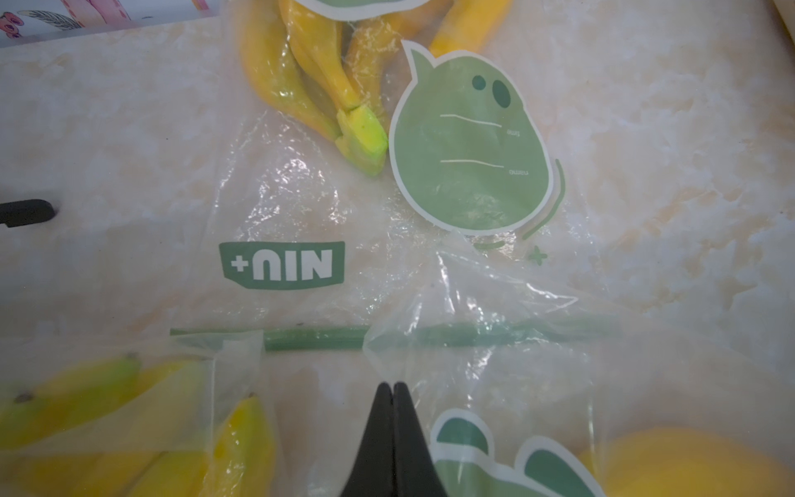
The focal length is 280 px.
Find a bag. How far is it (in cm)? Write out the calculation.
Pixel: (332, 211)
Opposite edges: (220, 164), (567, 164)
Span in pixels = 567 - 220 = 347 px
True span ~ 24.9 cm
Distance = focal length * true span / span in pixels = 280 * 24.9 / 347 = 20.1 cm
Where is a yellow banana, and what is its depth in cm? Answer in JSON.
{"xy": [470, 23], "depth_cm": 18.2}
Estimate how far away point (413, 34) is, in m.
0.153
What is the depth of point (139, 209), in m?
0.193
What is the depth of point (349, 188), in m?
0.194
